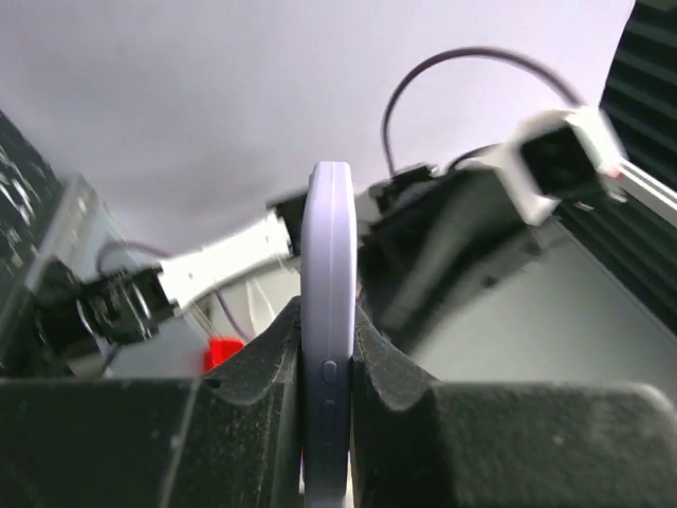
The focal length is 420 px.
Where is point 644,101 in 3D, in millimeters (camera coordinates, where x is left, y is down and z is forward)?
(-1641, -816, 2138)

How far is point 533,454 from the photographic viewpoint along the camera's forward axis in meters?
0.03

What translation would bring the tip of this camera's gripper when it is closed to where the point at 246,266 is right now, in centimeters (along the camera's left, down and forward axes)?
(10.8, -0.7, 39.3)

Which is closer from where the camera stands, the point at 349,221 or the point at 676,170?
the point at 349,221

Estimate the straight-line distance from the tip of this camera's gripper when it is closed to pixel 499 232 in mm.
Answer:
137

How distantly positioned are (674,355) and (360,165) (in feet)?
9.24

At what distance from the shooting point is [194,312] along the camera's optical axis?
3.063 ft

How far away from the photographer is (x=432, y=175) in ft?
1.28

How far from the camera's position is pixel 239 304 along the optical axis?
3.757ft

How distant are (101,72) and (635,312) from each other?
3274 mm

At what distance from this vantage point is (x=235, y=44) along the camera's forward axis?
0.57 m

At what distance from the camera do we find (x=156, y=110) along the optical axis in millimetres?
611

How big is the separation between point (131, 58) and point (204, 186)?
23.1cm

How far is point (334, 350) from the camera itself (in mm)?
96

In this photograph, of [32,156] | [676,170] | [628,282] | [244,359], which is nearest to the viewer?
[244,359]

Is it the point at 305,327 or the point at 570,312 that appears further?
the point at 570,312

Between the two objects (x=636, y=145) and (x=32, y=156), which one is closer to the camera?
(x=32, y=156)

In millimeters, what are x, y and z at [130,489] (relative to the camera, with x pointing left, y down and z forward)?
(14, 16, 29)

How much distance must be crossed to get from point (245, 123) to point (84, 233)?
0.30 meters

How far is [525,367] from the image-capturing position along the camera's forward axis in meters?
2.66

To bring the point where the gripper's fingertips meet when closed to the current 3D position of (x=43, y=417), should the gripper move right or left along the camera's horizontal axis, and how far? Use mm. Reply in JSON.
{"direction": "left", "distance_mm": 21}

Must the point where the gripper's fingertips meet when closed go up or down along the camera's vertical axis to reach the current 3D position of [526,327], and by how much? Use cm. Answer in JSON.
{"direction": "down", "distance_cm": 46.5}

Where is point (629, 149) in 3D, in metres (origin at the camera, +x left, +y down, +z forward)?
(-1.712, -0.615, 2.339)

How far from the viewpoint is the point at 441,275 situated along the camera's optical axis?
224 mm

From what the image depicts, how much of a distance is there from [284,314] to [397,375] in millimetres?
51

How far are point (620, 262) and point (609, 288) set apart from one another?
198 mm

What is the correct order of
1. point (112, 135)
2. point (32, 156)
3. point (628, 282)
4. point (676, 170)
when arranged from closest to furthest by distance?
1. point (32, 156)
2. point (112, 135)
3. point (676, 170)
4. point (628, 282)
